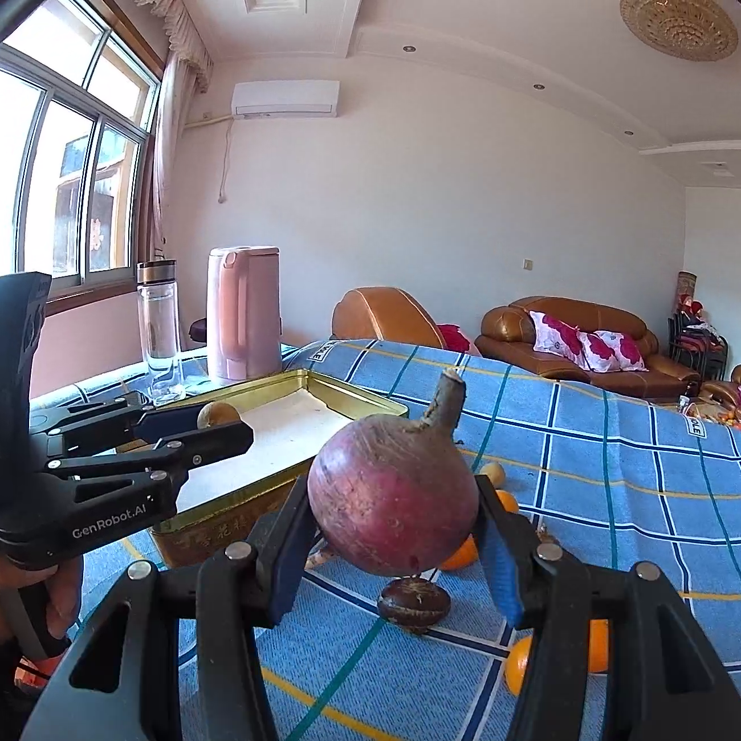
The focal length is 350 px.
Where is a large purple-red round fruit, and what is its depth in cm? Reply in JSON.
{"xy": [393, 493], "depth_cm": 8.4}
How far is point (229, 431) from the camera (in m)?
0.167
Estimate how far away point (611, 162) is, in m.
2.488
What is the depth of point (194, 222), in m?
2.098
